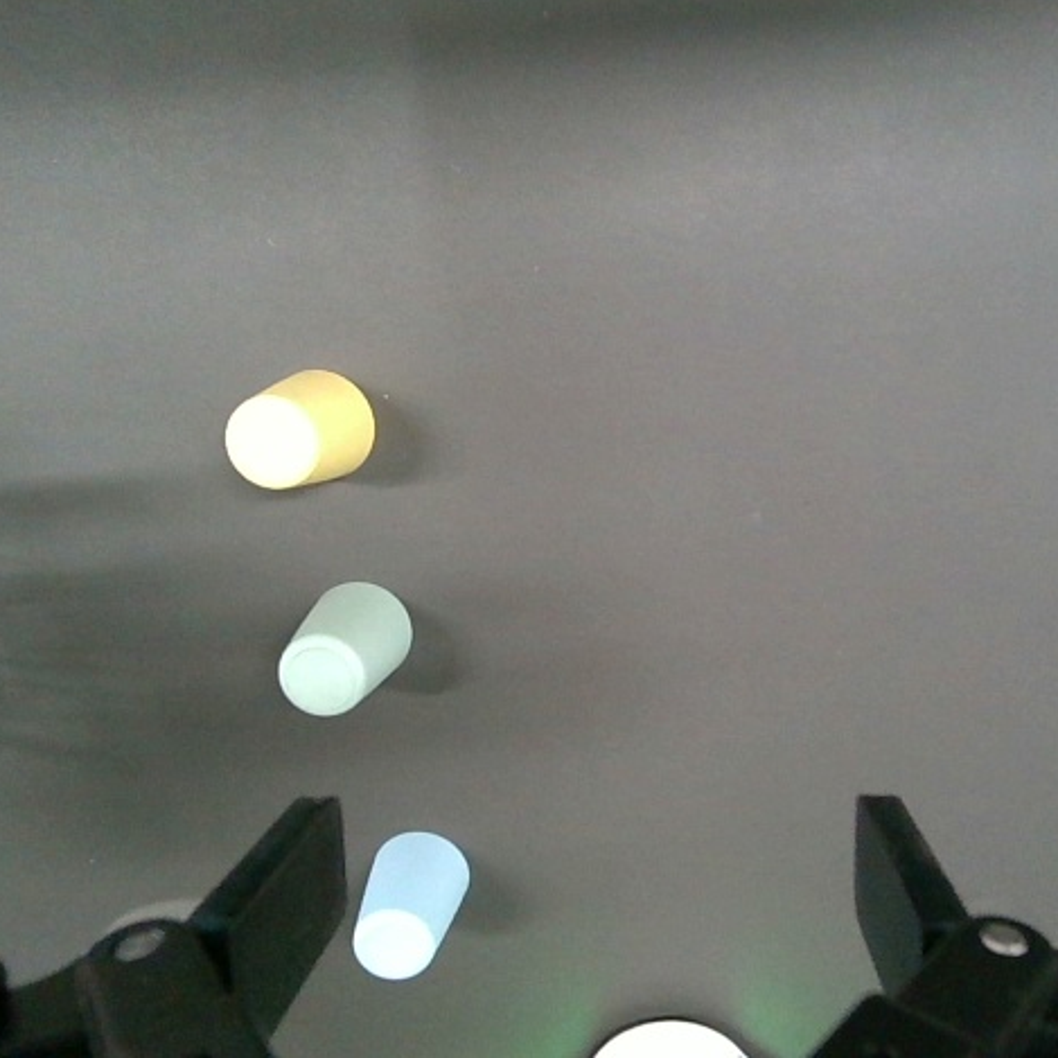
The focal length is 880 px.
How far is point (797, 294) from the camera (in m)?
0.588
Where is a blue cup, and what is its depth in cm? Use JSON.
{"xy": [411, 907], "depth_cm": 60.9}
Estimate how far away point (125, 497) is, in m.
0.615
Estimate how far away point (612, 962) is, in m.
0.713
